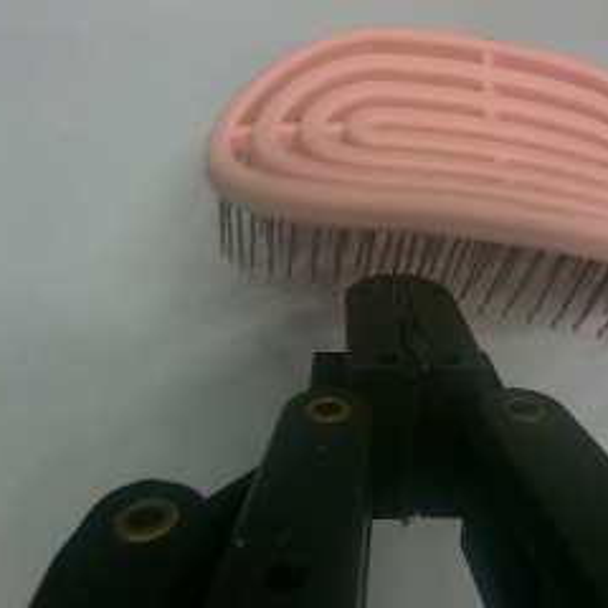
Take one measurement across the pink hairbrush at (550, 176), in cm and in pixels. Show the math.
Actual size ≈ 5.8 cm
Edges: (526, 313), (572, 59)
Size in the image = √((572 - 526)² + (313 - 59)²) = 258 px
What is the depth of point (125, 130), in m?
0.160
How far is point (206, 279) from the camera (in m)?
0.140
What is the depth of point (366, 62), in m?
0.117
